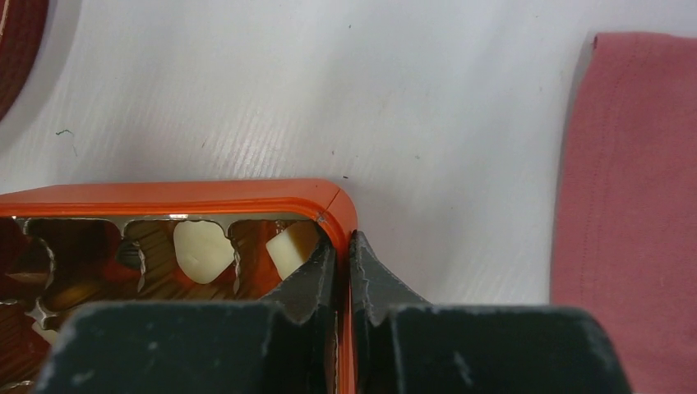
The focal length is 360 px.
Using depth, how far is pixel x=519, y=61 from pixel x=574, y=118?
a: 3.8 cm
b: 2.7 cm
a: 3.8 cm

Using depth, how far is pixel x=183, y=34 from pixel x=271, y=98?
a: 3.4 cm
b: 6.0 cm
b: 6.0 cm

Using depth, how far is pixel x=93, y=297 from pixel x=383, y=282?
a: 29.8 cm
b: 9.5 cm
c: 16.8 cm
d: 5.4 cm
c: 16.8 cm

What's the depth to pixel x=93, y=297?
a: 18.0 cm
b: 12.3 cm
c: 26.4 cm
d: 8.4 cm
a: 18.0 cm

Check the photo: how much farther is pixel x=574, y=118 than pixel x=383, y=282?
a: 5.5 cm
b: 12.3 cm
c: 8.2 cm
c: 8.2 cm

